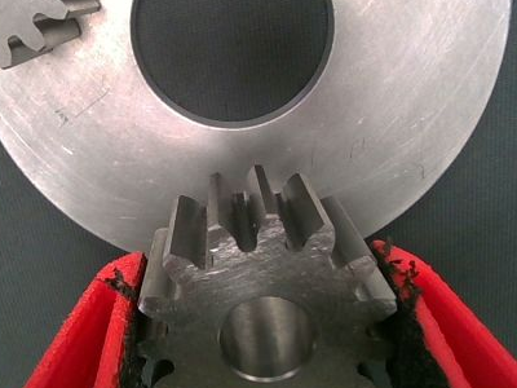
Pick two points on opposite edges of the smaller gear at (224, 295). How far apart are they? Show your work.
Real size ≈ 3.6 cm
Edges: (145, 280), (371, 325)
Apparent size = √((371 - 145)² + (325 - 280)²) = 230 px
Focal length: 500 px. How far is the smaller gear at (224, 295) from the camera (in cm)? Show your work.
Distance = focal length × real size / apparent size = 500 × 3.6 / 230 = 7.8 cm
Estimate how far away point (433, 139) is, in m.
0.13
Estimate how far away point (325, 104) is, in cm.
13.0
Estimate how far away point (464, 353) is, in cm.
7.0
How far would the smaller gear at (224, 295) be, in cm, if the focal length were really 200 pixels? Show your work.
Distance = focal length × real size / apparent size = 200 × 3.6 / 230 = 3.1 cm
